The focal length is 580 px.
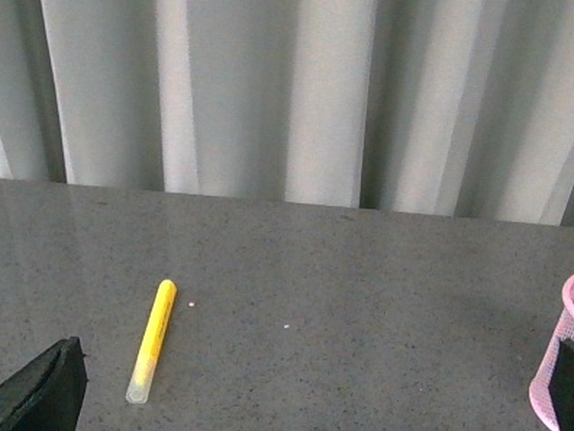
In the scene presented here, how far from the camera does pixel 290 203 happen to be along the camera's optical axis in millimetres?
689

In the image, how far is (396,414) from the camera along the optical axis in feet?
1.36

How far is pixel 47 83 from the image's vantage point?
0.66 metres

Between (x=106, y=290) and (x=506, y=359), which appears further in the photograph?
(x=106, y=290)

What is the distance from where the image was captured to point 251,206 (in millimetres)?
678

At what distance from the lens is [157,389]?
0.41 metres

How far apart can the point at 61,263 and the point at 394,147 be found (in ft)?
1.25

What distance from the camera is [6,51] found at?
0.62 m

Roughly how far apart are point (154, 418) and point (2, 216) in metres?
0.35

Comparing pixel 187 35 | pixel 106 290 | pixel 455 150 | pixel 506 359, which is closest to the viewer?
pixel 506 359

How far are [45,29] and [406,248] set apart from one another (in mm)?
437

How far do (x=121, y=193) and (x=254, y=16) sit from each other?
0.26 meters

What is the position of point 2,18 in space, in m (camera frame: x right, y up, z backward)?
(-0.301, 0.208, -0.602)

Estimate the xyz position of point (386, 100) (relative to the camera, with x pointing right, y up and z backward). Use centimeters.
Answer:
(10.9, 12.6, -65.1)

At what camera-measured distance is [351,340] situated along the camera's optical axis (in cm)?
48.0

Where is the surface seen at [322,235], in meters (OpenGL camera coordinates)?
(0.038, -0.022, -0.627)

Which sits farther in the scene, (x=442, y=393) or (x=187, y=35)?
(x=187, y=35)

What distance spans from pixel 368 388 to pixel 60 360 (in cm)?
37.4

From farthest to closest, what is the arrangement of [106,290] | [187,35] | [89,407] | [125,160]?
1. [125,160]
2. [187,35]
3. [106,290]
4. [89,407]

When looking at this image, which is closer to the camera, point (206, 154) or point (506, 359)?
point (506, 359)

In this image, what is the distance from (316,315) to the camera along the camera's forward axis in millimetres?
505

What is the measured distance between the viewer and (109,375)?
42.4cm

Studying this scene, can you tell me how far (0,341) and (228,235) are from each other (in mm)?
248
